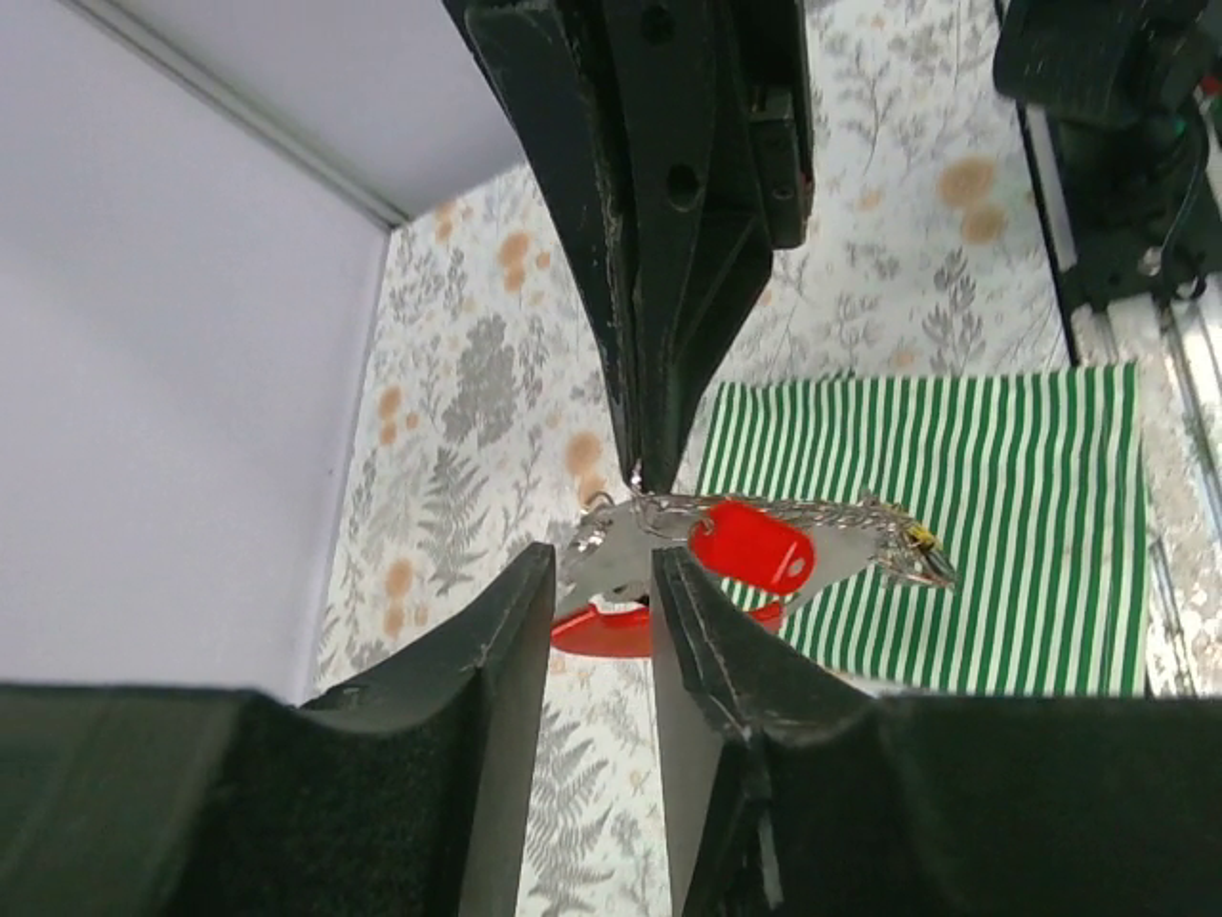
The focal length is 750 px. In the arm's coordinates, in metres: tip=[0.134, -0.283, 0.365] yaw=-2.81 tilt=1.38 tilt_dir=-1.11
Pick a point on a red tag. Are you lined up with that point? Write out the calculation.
Red tag: at (749, 545)
Spot straight below the gripper: (948, 736)
Gap right in the image ≈ 0.002 m
Gap up in the image ≈ 0.027 m
Image right, in the arm's axes = (cos(yaw), sin(yaw)) = (cos(-2.81), sin(-2.81)) = (-0.946, -0.326)
Image up, in the arm's axes = (-sin(yaw), cos(yaw)) = (0.326, -0.946)
Move = gap right × image right + gap up × image up = 0.002 × (-0.946, -0.326) + 0.027 × (0.326, -0.946) = (0.007, -0.026) m
Goal = tip + move = (0.134, -0.283) + (0.007, -0.026) = (0.141, -0.309) m
Distance to move = √(0.007² + (-0.026)²) = 0.027 m
Lined up (within 0.02 m)? 0.027 ≥ 0.02, so no
